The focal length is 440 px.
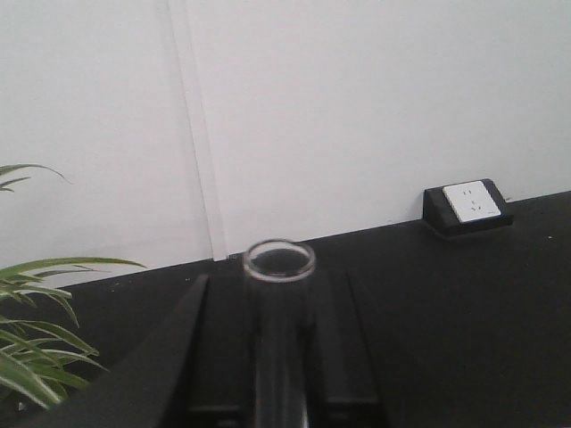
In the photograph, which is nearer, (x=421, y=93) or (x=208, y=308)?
(x=208, y=308)

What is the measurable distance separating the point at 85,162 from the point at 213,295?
71.0 cm

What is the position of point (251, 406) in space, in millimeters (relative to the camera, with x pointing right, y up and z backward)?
(-4, -36, -75)

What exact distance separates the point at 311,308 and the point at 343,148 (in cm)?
75.7

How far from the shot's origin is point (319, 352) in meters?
0.086

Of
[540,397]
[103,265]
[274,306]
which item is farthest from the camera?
[103,265]

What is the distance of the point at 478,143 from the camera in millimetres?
894

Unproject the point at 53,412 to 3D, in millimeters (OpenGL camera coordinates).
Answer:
(-32, -32, -64)

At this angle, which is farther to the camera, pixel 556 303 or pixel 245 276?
pixel 556 303

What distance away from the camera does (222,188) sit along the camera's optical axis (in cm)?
81.3

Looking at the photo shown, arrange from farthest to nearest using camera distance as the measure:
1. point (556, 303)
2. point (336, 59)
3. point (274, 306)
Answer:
point (336, 59) > point (556, 303) > point (274, 306)

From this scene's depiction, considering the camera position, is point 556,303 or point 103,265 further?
point 103,265

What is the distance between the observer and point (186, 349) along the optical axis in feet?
0.270

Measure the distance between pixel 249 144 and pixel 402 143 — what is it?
0.991 feet

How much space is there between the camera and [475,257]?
30.96 inches

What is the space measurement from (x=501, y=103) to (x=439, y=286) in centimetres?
40.3

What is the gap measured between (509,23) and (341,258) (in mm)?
531

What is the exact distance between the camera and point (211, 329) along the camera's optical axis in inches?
3.71

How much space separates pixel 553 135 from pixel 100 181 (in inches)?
35.46

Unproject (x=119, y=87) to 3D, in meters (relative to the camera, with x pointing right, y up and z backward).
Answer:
(-0.252, 0.173, -0.709)

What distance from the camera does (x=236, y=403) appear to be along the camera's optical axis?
2.95 inches

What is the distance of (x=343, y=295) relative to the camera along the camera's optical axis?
10.4 cm

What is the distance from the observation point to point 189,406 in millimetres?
75
